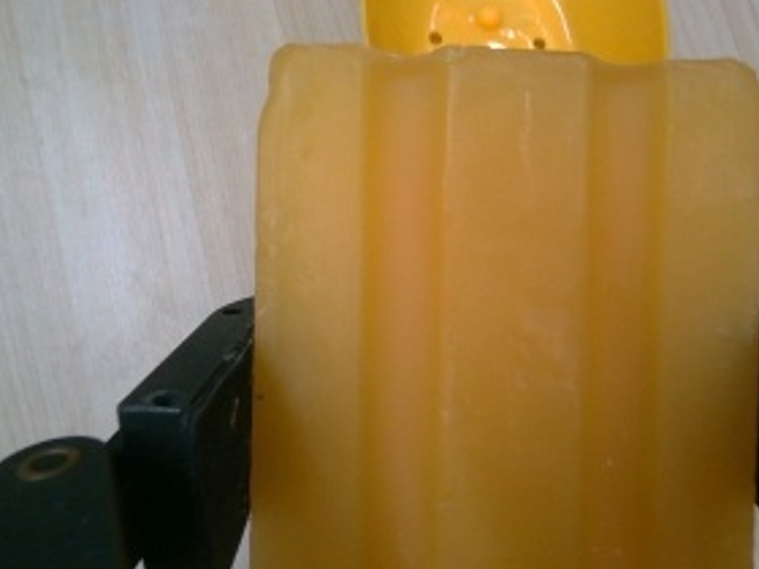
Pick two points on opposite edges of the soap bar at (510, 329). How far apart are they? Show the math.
True size ≈ 6.5 cm
Edges: (257, 325), (758, 333)
Size in the image = √((758 - 257)² + (333 - 325)²) = 501 px
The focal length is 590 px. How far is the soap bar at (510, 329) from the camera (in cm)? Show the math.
Depth = focal length × true size / size in the image = 590 × 6.5 / 501 = 7.7 cm
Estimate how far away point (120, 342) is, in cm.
17.7
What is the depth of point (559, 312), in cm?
7.3
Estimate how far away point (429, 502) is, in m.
0.073
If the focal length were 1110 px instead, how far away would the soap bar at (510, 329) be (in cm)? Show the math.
Depth = focal length × true size / size in the image = 1110 × 6.5 / 501 = 14.4 cm
